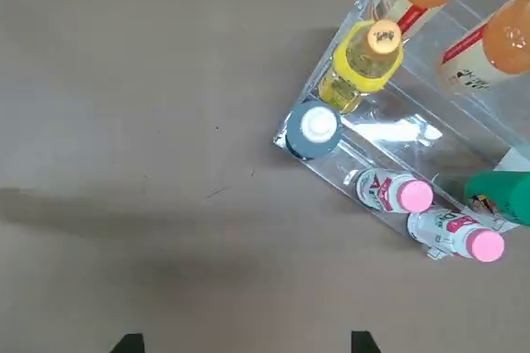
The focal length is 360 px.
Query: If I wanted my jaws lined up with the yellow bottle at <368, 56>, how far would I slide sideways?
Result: 9.5 cm right
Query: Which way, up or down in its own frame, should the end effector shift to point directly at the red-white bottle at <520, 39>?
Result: up
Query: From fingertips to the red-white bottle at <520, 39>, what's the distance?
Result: 31.6 cm
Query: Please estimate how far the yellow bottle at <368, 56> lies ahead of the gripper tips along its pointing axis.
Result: 18.4 cm
